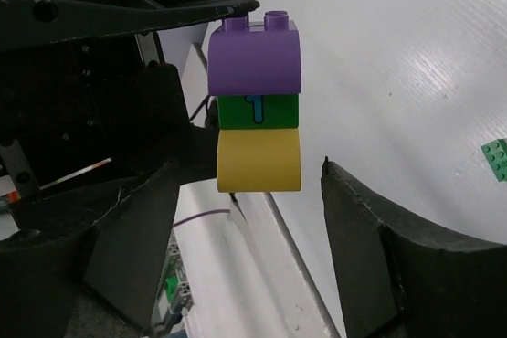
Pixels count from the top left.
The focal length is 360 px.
To bring the tool in line with the small green lego brick at (499, 152), nudge it right.
From the fingertips, the distance to the purple rounded lego comes to 4.8 centimetres.
The along-axis distance from the fingertips to the small green lego brick at (499, 152) works out to 8.6 centimetres.
